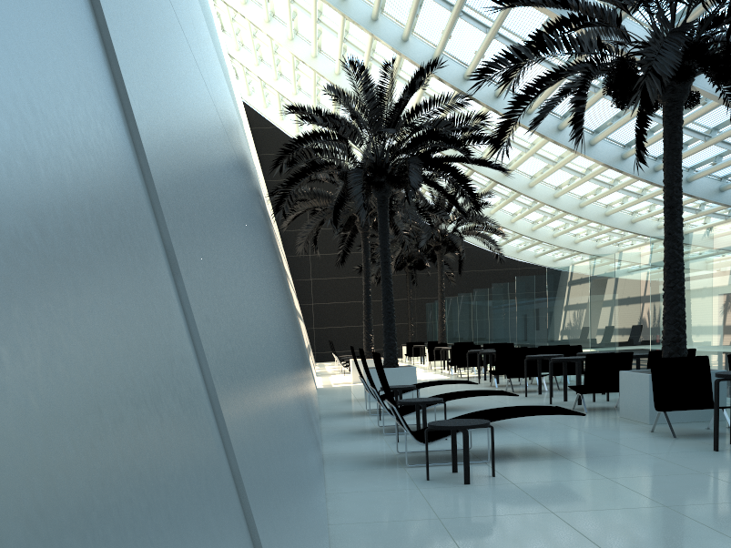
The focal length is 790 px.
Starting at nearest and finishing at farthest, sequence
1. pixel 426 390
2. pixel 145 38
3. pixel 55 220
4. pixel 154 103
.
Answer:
pixel 55 220
pixel 154 103
pixel 145 38
pixel 426 390

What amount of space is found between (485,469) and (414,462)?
2.79ft

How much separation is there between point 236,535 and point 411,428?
9.48 m

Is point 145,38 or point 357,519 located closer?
point 145,38

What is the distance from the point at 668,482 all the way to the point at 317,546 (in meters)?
3.86

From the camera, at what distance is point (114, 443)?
38.6 inches

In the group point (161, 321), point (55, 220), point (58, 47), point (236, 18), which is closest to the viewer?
point (55, 220)

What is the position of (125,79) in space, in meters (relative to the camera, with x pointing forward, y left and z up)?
(1.96, 0.56, 0.45)

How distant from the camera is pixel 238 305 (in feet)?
10.9

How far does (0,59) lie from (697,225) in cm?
3084

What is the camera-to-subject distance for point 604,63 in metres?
10.5

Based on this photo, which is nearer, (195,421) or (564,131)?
(195,421)

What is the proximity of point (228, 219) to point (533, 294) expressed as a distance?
18.3m

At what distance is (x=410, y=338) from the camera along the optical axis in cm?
3791

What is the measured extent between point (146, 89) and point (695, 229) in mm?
28631

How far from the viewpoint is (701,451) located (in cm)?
798

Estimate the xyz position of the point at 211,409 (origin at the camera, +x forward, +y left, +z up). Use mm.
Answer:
(1868, 369, -319)

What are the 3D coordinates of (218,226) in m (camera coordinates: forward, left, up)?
(3.48, 0.63, 0.20)

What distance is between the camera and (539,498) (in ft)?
19.9

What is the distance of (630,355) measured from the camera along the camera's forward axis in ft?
39.2

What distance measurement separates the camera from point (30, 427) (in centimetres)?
73

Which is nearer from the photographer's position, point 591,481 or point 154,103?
point 154,103

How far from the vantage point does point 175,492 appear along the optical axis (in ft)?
4.02
